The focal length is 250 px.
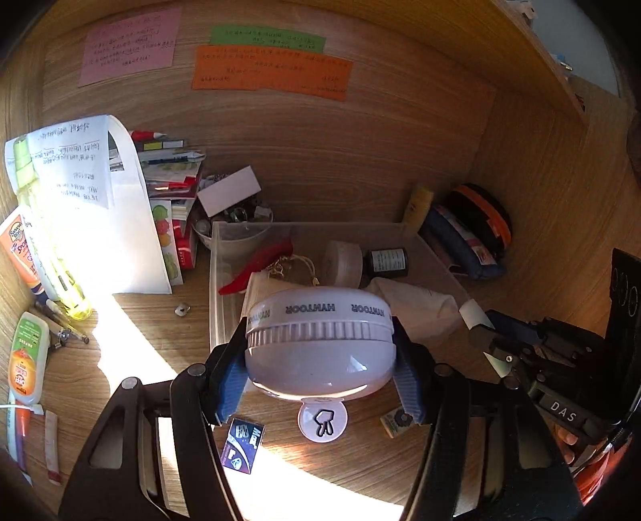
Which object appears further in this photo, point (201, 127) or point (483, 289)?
point (483, 289)

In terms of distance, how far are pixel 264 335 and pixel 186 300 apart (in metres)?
0.211

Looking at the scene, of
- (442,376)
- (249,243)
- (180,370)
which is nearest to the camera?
(442,376)

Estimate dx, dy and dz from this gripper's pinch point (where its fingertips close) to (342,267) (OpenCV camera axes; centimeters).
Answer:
(2.3, -2.8, 12.0)

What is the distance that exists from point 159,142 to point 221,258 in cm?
15.5

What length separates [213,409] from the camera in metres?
0.063

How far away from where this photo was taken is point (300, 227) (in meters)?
0.273

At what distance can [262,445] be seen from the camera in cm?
15.7

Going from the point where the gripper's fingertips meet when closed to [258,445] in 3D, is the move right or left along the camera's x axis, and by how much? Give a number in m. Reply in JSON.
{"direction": "left", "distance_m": 0.050}

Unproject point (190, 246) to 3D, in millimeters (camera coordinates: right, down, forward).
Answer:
(-148, -17, 254)

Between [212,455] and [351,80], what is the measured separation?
371 mm

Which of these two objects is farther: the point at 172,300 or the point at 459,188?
the point at 459,188

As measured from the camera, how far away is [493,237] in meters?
0.331

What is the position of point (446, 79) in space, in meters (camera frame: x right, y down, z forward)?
(0.206, -0.295, 0.279)

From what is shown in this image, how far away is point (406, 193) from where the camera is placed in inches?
16.27

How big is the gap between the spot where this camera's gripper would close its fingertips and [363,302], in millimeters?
47

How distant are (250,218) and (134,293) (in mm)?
176

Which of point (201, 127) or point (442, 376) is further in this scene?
point (201, 127)

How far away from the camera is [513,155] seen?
30.7 centimetres

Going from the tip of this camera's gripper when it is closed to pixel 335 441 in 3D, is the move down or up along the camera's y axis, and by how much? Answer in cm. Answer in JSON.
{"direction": "down", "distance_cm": 11.8}

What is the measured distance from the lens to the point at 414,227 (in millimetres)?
410

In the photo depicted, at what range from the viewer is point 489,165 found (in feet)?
1.196

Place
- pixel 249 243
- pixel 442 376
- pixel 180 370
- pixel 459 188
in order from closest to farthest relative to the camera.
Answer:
pixel 442 376
pixel 180 370
pixel 249 243
pixel 459 188

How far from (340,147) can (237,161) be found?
0.146 m

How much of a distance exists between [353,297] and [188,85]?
1.015ft

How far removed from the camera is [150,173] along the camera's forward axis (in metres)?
0.181

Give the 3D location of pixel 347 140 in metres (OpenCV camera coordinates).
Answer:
(0.040, -0.175, 0.324)
